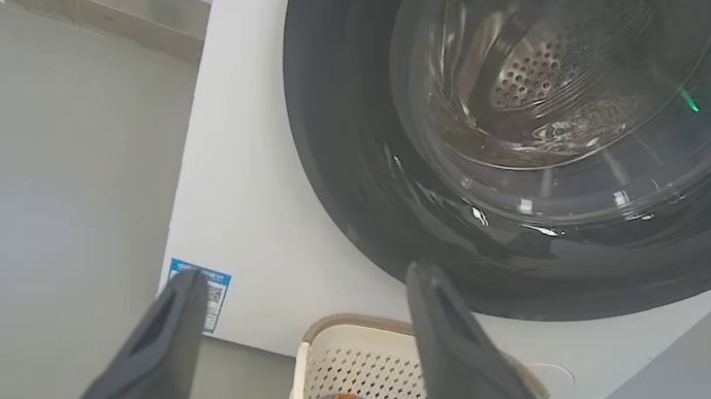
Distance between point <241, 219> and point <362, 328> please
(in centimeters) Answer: 18.3 cm
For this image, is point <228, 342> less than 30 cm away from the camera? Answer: no
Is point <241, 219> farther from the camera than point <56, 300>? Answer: no
